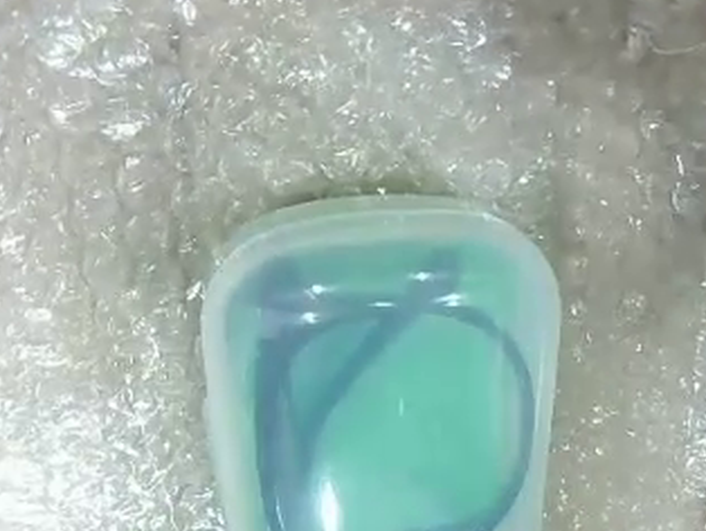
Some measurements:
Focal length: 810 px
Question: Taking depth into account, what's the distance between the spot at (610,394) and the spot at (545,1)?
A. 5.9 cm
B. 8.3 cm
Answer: B.

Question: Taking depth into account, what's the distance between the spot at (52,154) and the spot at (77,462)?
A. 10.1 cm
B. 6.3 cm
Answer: B.

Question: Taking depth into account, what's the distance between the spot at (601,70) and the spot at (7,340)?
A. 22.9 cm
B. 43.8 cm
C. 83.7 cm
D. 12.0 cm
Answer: D.

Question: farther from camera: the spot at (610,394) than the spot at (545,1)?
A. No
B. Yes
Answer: B.

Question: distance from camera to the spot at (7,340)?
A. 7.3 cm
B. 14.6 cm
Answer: B.

